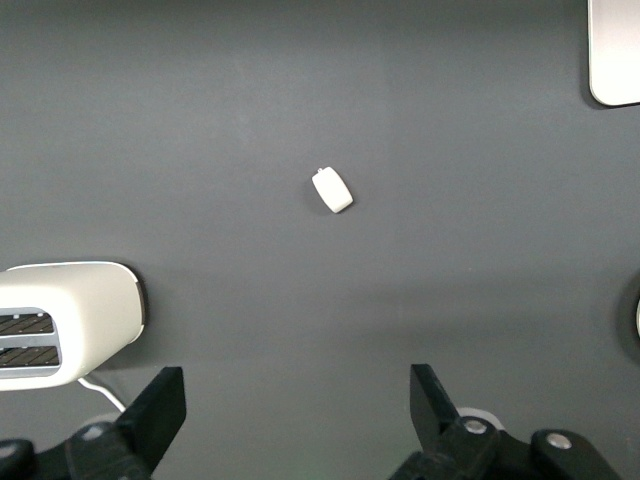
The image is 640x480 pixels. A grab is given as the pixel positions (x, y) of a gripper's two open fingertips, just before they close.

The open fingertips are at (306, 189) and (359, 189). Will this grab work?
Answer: Yes

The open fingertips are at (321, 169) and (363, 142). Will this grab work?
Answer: No

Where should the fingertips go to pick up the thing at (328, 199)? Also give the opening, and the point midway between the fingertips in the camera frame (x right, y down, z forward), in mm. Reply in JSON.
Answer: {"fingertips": [[316, 200], [348, 179]], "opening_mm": 57, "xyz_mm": [14, -80, 574]}

